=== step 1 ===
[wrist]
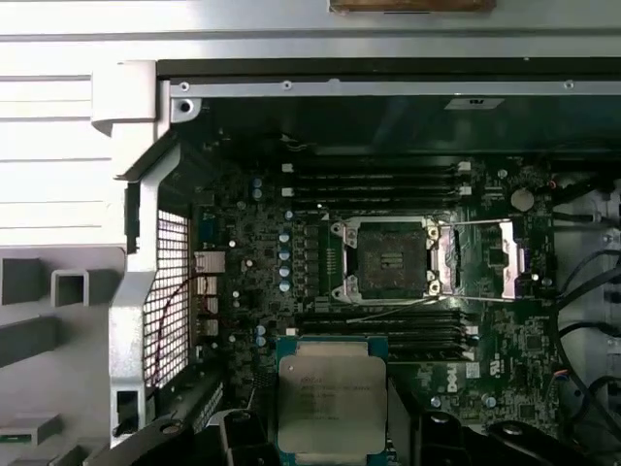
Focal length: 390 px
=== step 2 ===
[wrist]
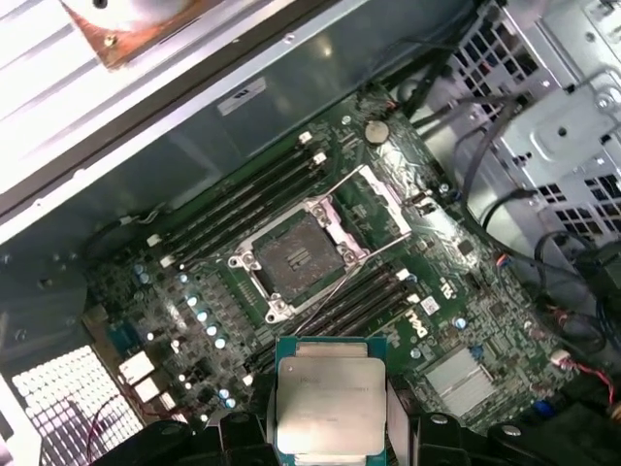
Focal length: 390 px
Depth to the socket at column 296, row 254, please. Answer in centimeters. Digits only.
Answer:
32.0
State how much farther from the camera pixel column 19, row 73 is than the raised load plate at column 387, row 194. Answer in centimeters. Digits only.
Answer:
7.5
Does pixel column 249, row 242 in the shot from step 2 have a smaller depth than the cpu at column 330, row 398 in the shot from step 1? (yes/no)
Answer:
No
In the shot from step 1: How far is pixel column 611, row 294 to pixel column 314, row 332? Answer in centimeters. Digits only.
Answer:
27.2
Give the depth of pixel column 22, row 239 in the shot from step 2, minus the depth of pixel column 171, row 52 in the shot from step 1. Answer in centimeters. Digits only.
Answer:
-17.4
